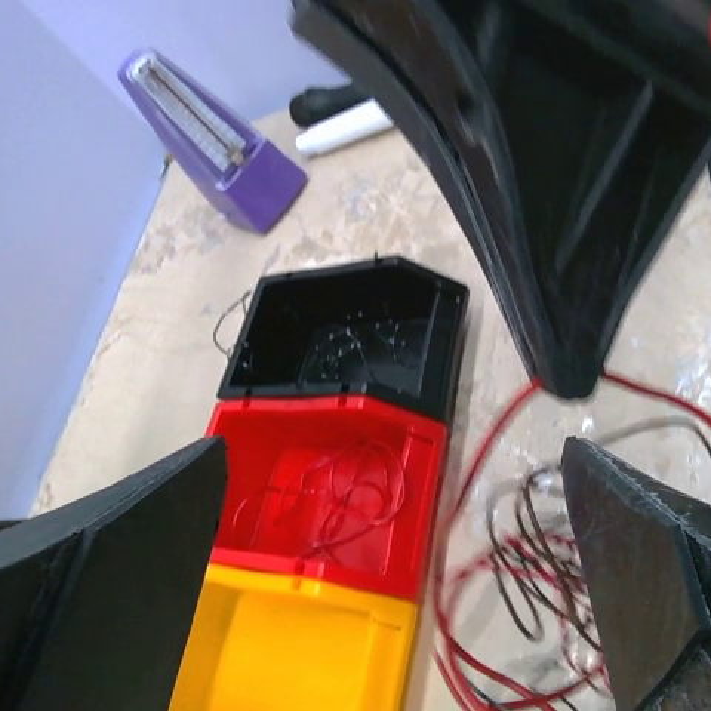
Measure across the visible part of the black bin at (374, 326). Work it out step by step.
Physical size ~ 18.4 cm
Opposite edges: (247, 321), (463, 344)
Size in pixels = sqrt((463 - 247)**2 + (344 - 321)**2) = 217 px
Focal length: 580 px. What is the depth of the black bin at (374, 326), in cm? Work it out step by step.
Depth = focal length * physical size / size in pixels = 580 * 18.4 / 217 = 49.2 cm
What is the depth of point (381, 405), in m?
0.398
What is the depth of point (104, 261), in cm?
78.8
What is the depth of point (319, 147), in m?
0.691
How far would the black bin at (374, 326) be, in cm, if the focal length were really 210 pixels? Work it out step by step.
Depth = focal length * physical size / size in pixels = 210 * 18.4 / 217 = 17.8 cm
